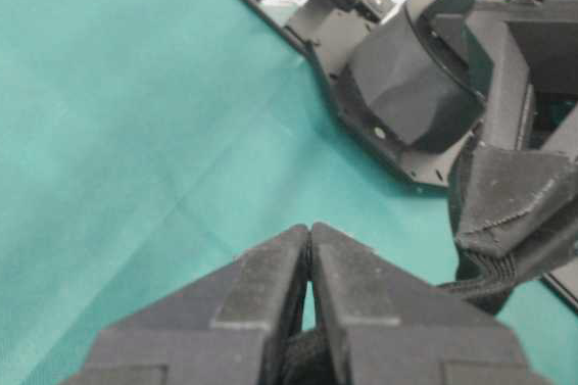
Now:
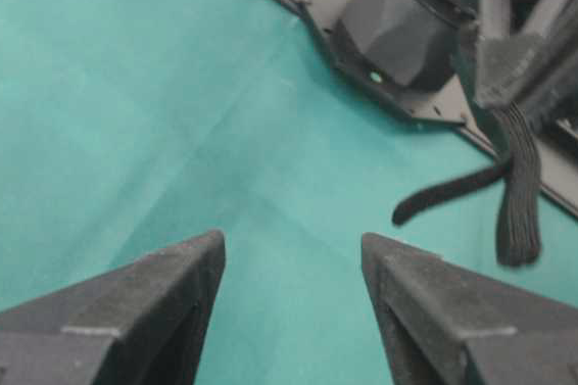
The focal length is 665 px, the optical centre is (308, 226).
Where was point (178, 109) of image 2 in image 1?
[164, 152]
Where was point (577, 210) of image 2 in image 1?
[569, 293]
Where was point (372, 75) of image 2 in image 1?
[375, 129]
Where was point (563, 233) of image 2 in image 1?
[553, 317]
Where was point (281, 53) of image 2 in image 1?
[282, 96]
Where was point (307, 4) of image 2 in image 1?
[315, 45]
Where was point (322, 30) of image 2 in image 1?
[328, 75]
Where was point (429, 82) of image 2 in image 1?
[434, 144]
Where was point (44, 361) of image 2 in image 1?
on the gripper
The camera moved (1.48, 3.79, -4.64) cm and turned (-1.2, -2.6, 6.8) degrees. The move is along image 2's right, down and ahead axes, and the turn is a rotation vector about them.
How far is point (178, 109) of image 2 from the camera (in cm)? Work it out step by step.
In image 1: (164, 152)
Lens distortion: small
Corrected for the turn = (164, 152) rotated by (1.2, 2.6, -6.8) degrees = (186, 154)
Parallax in y = 154 - 109 = 45 px
Pixels from centre = 154 - 226 = -72 px
Depth = (focal length * move down - pixels from centre * move ahead) / parallax = (665 * 3.79 - (-72) * (-4.64)) / 45 = (2520.35 - 334.08) / 45 = 2186.27 / 45 = 48.6 cm
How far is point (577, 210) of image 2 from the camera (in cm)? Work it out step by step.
In image 1: (569, 293)
Lens distortion: small
Corrected for the turn = (569, 293) rotated by (1.2, 2.6, -6.8) degrees = (609, 246)
Parallax in y = 246 - 210 = 36 px
Pixels from centre = 246 - 226 = 20 px
Depth = (focal length * move down - pixels from centre * move ahead) / parallax = (665 * 3.79 - 20 * (-4.64)) / 36 = (2520.35 - (-92.8)) / 36 = 2613.15 / 36 = 72.6 cm
